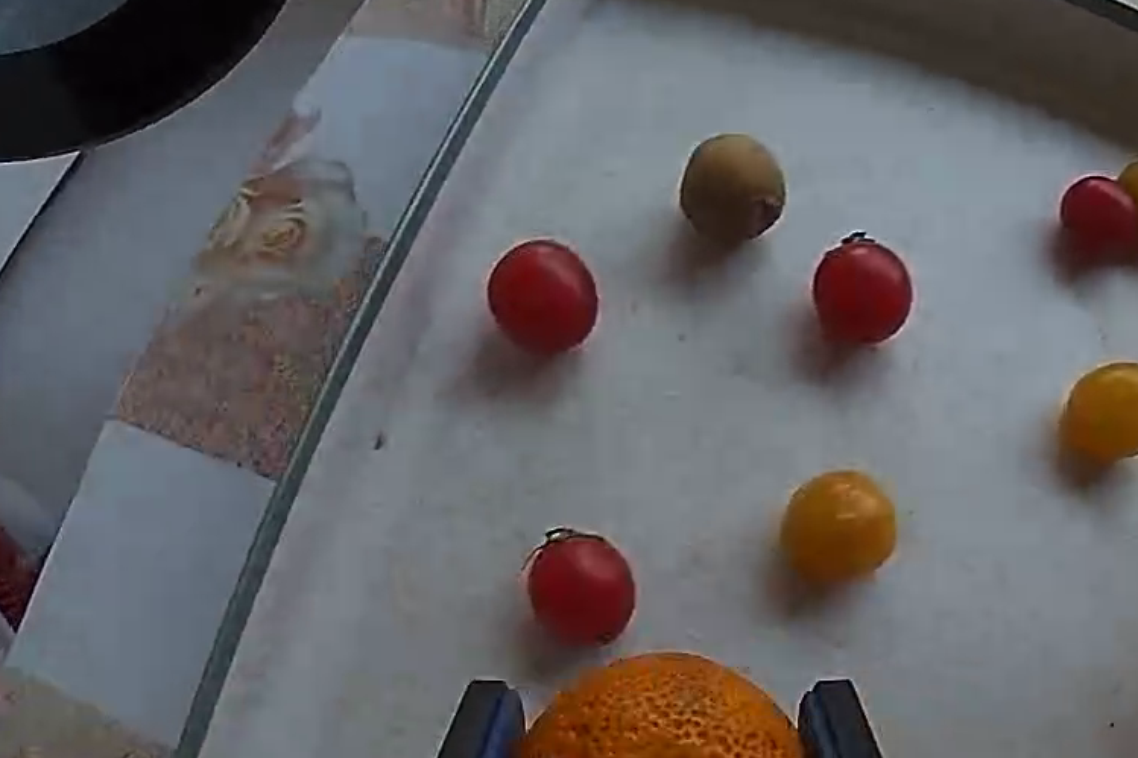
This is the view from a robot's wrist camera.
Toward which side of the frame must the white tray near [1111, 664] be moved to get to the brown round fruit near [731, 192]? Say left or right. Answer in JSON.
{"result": "left"}

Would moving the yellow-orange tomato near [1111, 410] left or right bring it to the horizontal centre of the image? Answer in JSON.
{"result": "left"}

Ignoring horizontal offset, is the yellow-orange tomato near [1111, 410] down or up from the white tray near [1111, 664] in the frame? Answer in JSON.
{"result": "up"}

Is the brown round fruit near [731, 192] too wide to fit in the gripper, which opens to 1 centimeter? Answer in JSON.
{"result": true}

